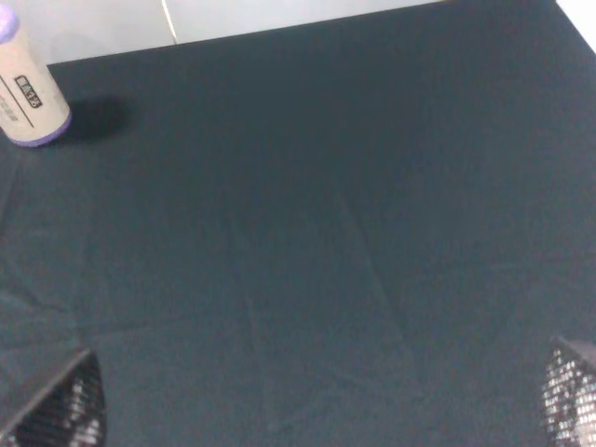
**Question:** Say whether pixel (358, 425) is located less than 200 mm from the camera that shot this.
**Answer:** No

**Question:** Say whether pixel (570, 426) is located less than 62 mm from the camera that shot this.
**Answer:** No

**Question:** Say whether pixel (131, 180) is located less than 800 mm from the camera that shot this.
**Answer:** Yes

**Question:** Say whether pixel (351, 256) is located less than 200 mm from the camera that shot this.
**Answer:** No

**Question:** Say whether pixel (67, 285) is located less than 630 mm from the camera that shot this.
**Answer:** Yes

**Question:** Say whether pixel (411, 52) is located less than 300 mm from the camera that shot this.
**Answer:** No

